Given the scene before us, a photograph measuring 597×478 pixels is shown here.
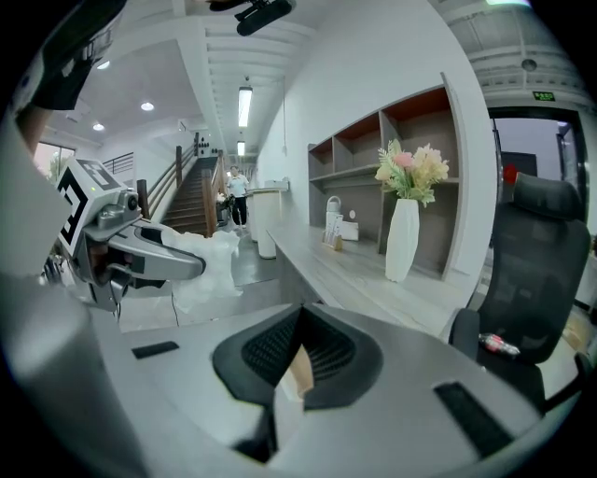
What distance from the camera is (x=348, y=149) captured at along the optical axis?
685 millimetres

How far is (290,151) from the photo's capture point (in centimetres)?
157.4

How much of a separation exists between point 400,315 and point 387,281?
122mm

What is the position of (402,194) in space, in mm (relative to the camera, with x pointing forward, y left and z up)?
(276, -226, 92)

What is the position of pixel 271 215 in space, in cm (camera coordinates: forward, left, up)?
(144.4, 32.9, 20.6)

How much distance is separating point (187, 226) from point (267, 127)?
8.968 feet

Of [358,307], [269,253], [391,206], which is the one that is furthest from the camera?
[269,253]

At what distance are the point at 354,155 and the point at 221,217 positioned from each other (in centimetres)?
390.0

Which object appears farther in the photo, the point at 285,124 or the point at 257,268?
the point at 285,124

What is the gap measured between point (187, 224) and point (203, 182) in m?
1.085

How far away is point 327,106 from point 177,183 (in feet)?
15.640

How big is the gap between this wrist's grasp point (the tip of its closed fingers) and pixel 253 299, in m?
0.973

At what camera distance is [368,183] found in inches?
24.96

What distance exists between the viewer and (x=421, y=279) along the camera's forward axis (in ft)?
1.032

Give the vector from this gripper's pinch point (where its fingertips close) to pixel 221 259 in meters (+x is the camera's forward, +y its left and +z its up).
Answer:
(0.039, 0.086, 0.026)

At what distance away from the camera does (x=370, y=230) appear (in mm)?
682

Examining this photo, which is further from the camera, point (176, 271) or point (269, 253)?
point (269, 253)

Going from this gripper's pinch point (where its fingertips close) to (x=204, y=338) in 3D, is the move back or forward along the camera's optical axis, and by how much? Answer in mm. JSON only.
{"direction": "back", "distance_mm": 63}

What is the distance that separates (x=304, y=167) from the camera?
1.300 metres

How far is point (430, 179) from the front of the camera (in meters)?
0.236

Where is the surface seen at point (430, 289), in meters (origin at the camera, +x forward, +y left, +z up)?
(0.267, -0.317, -0.137)

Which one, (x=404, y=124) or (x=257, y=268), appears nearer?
(x=404, y=124)

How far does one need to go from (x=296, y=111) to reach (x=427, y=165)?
1661 mm

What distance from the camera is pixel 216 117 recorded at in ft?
6.933

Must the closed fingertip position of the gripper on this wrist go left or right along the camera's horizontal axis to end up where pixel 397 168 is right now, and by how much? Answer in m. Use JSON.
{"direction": "right", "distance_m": 0.204}

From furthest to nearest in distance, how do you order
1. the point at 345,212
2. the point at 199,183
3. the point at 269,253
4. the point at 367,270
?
the point at 199,183 → the point at 269,253 → the point at 345,212 → the point at 367,270

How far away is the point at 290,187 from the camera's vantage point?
1717 mm
